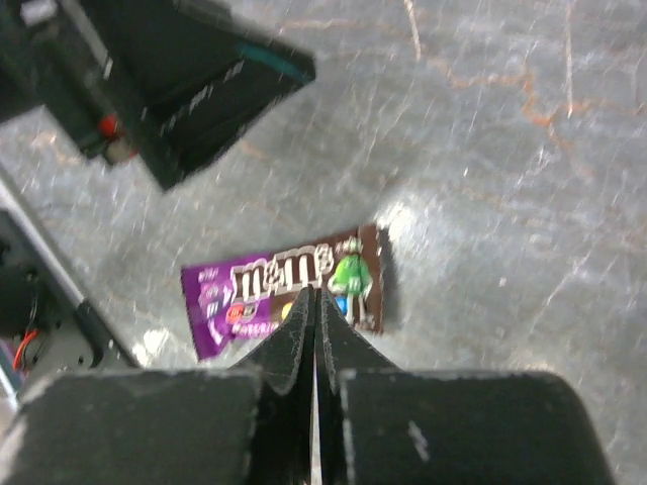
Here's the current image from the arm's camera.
1. How far is point 55,262 from me, looking through this camera? No need to be exact.
~347 millimeters
2. How far is point 546,143 from me, looking through this camera? No need to be exact.
~204 millimeters
3. How far is point 345,351 from me, looking through this camera? No need to be exact.
~88 millimeters
